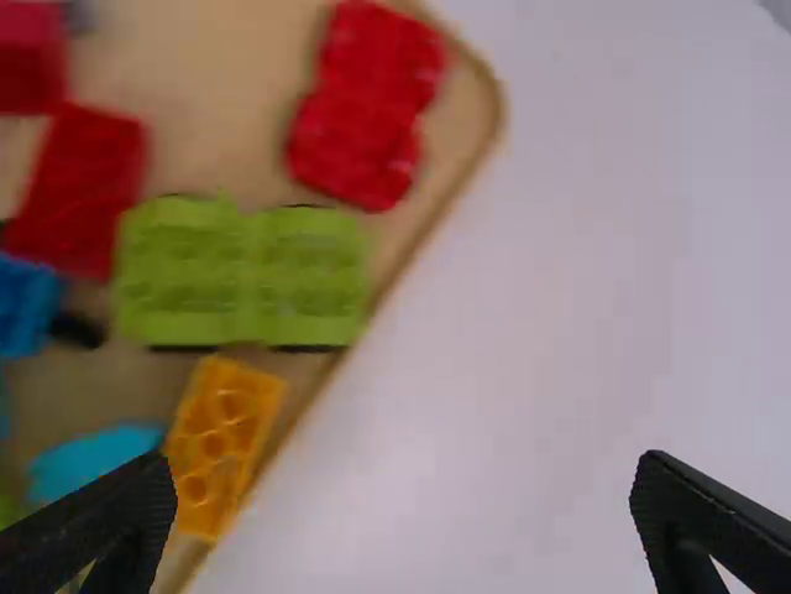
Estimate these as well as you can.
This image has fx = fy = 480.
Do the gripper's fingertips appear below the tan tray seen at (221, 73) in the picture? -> yes
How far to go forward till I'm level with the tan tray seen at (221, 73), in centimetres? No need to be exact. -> 18 cm
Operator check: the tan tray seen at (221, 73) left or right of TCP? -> left
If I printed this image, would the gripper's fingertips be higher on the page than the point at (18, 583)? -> yes
